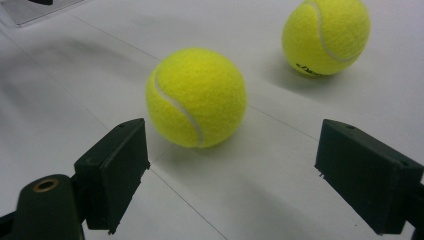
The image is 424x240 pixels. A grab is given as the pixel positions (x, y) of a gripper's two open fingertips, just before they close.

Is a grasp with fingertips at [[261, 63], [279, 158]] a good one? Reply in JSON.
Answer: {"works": false, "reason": "misses"}

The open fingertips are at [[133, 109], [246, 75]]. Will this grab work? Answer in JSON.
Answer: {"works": true}

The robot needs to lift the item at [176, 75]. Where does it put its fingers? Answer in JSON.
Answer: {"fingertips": [[134, 105], [262, 94]]}

